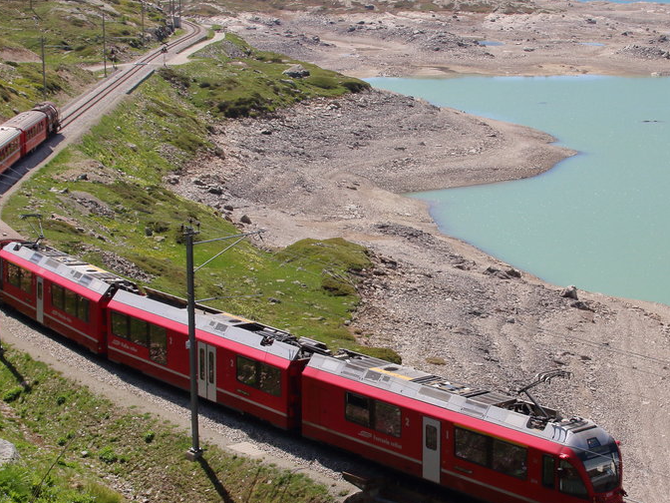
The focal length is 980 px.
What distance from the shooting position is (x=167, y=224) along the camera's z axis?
219ft

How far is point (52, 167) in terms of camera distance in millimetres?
72471

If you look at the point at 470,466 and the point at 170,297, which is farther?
the point at 170,297

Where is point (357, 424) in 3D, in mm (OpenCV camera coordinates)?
(658, 5085, 28708)

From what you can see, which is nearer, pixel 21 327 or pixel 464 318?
pixel 21 327

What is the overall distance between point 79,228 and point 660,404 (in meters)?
34.2

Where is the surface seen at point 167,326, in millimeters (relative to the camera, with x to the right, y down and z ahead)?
(-5723, 2614, 34433)

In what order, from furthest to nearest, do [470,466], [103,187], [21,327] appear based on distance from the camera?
1. [103,187]
2. [21,327]
3. [470,466]

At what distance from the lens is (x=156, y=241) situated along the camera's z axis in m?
63.3

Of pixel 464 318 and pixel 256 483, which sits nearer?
pixel 256 483

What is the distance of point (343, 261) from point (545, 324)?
553 inches

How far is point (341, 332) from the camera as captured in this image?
1918 inches

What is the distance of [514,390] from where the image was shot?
44970 millimetres

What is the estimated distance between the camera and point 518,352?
167 feet

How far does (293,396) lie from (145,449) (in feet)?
16.8

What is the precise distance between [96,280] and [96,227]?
2356 centimetres

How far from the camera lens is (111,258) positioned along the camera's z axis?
2098 inches

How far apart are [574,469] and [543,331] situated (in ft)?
102

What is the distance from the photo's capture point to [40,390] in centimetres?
3585

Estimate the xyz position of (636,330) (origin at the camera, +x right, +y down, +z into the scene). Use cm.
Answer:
(1737, 455, 5519)

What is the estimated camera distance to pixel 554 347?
51.7 meters

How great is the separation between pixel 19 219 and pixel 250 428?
2933 centimetres

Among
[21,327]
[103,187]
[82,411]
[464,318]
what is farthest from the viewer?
[103,187]
